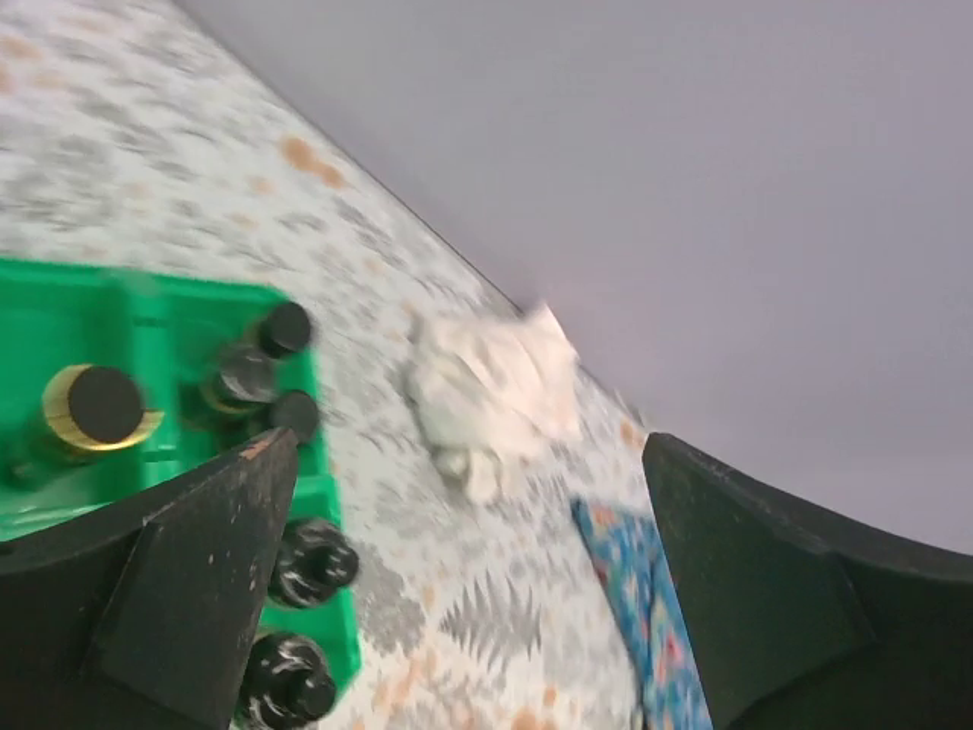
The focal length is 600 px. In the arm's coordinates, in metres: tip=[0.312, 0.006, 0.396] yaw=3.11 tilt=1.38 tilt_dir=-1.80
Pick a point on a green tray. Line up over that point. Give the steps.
Green tray: at (149, 326)
Spot straight below the gripper: (70, 559)
Offset right in the image ≈ -0.007 m, ignoring height (the point only appears right of the landing spot because of the viewpoint)
Offset up in the image ≈ 0.141 m
Image right, in the arm's axes = (cos(yaw), sin(yaw)) = (cos(3.11), sin(3.11)) = (-1.000, 0.032)
Image up, in the arm's axes = (-sin(yaw), cos(yaw)) = (-0.032, -1.000)
Move = offset right · image right + offset up · image up = -0.007 · (-1.000, 0.032) + 0.141 · (-0.032, -1.000) = (0.002, -0.141) m
New position = tip + move = (0.312, 0.006) + (0.002, -0.141) = (0.314, -0.135) m
Distance to move = √(0.002² + (-0.141)²) = 0.141 m
Lined up before the move (within 0.02 m)? 0.141 ≥ 0.02, so no
